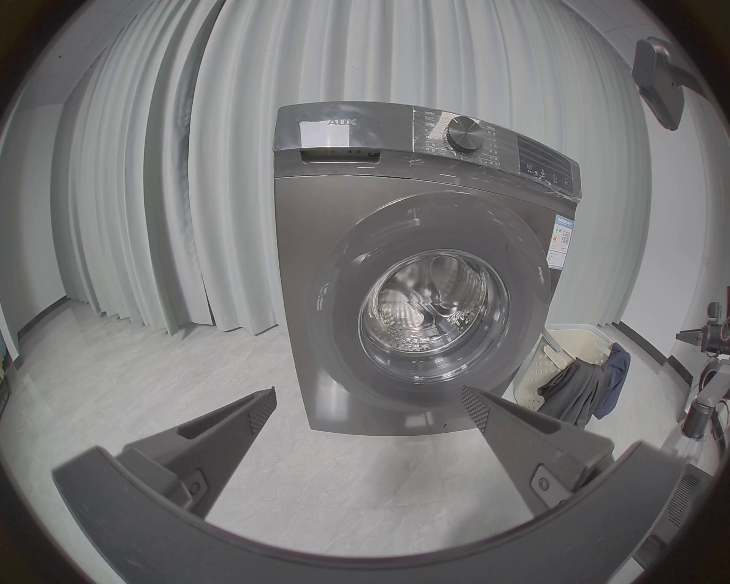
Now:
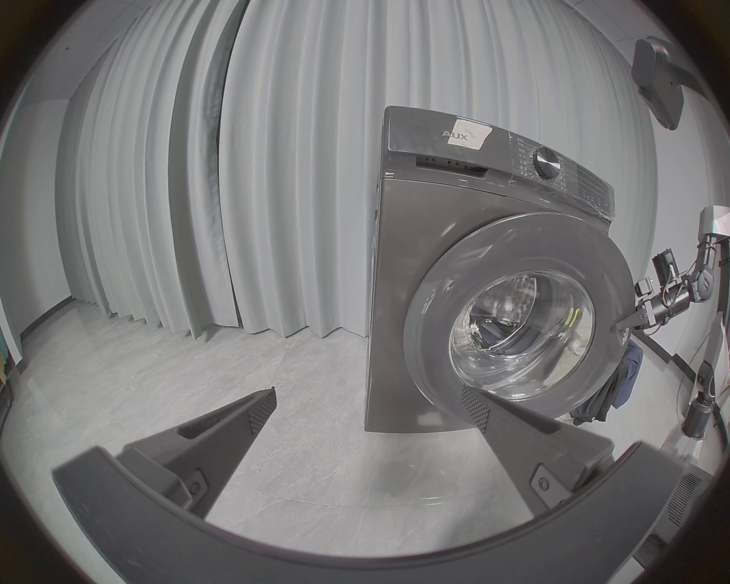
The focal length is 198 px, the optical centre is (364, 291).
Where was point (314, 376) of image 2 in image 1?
[274, 373]
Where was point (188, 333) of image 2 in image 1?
[166, 330]
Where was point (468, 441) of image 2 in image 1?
[420, 447]
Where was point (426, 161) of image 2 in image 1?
[312, 154]
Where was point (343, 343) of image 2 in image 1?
hidden
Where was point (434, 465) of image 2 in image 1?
[378, 469]
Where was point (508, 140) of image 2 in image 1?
[412, 115]
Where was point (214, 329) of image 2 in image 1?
[191, 326]
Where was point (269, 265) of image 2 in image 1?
[235, 265]
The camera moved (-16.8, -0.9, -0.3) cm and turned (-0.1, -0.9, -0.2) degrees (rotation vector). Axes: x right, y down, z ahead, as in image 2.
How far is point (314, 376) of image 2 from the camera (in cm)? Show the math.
Match in image 1: (274, 373)
Lens distortion: too large to triangulate
Estimated depth ≈ 80.0 cm
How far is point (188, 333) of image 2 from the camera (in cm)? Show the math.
Match in image 1: (166, 330)
Lens distortion: too large to triangulate
Estimated depth ≈ 95.3 cm
